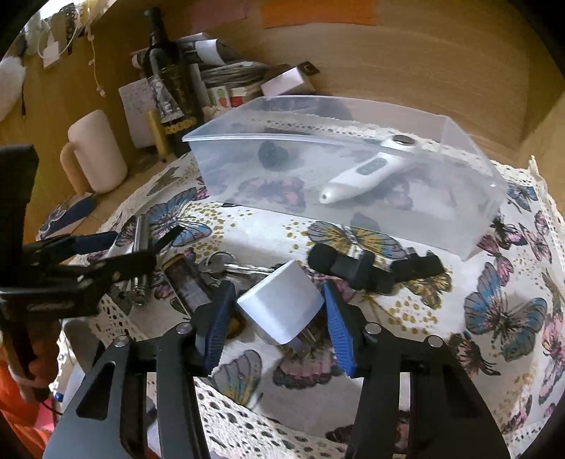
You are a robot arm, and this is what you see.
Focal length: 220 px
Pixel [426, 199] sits 0.12 metres from the camera.
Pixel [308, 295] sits 0.10 metres from the camera.
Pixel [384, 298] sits 0.12 metres from the camera.
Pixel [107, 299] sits 0.14 metres from the camera.
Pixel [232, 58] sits 0.31 metres from the camera.
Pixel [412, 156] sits 0.10 metres from the camera.
